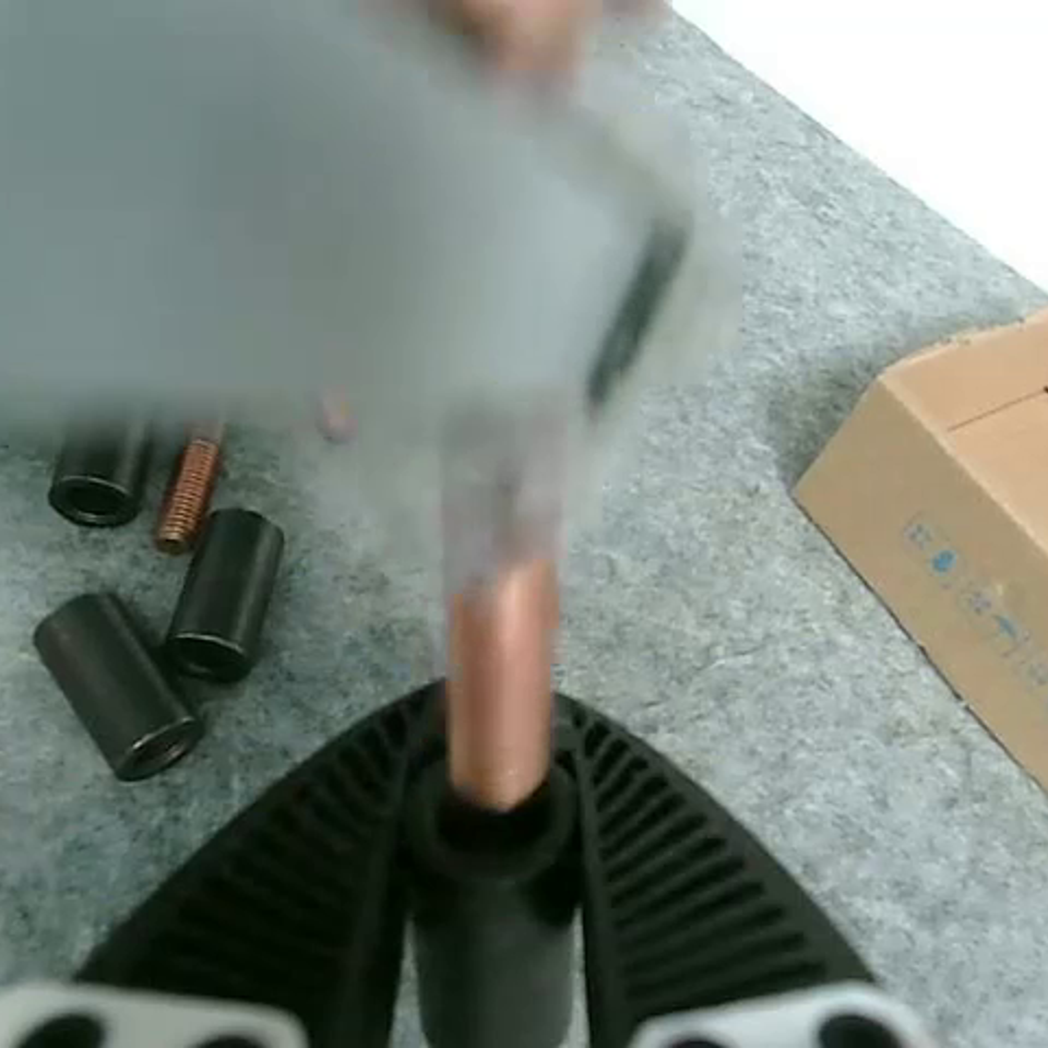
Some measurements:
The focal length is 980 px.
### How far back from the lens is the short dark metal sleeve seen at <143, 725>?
18.3 centimeters

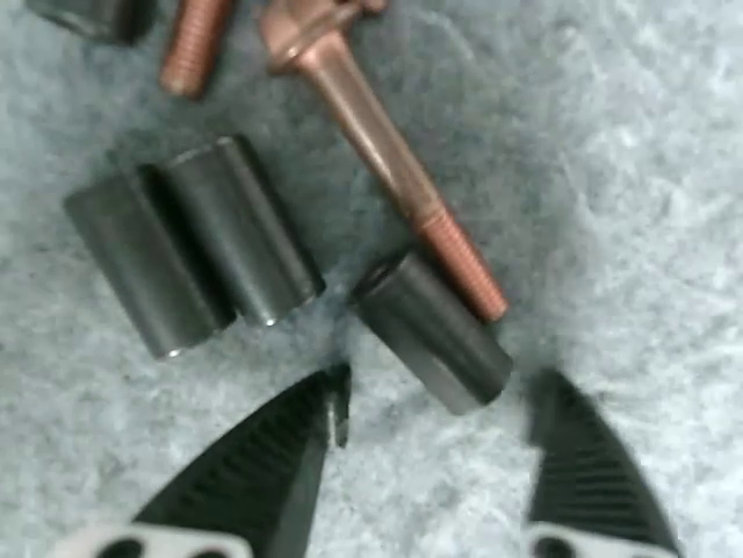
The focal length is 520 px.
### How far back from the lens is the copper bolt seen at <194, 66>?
9.5 centimeters

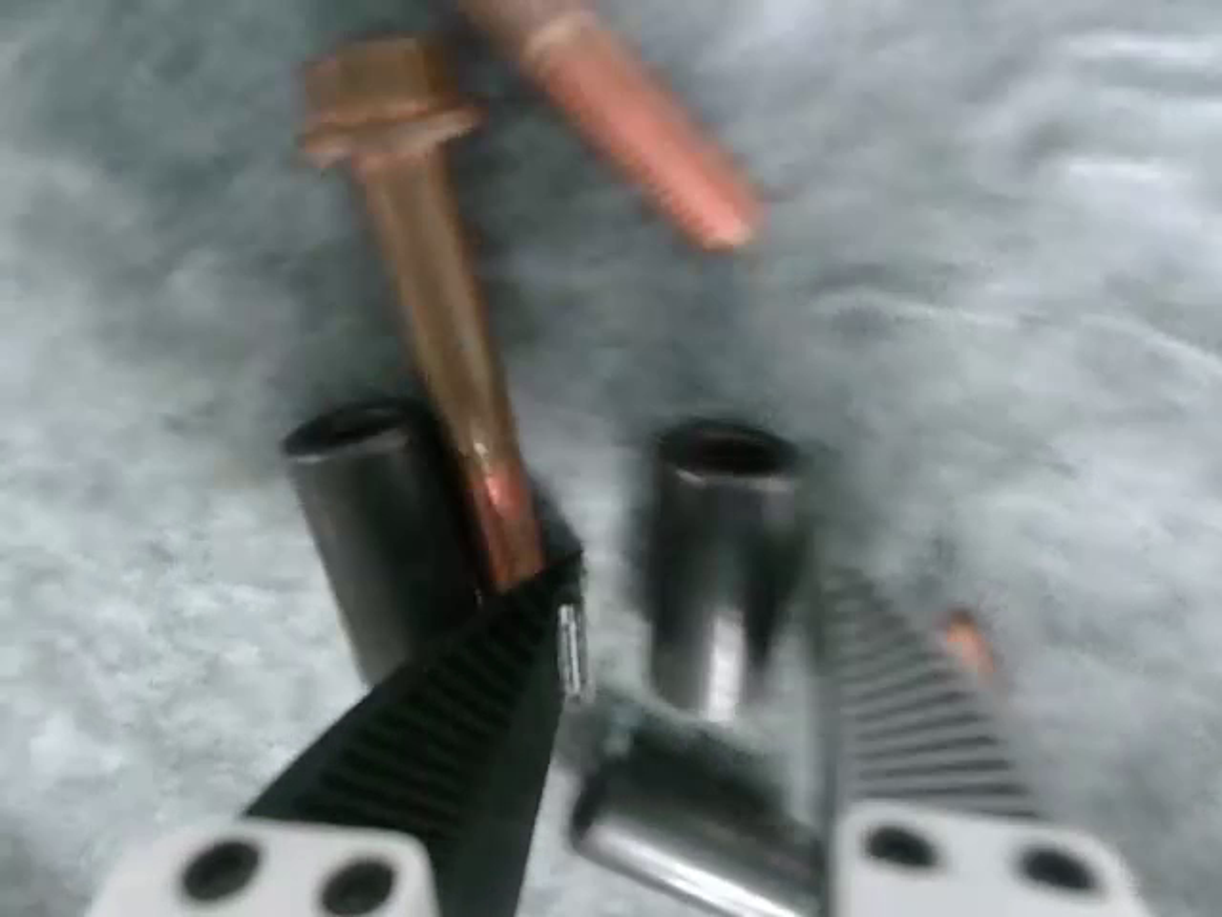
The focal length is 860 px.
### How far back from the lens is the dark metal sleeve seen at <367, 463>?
10.2 centimeters

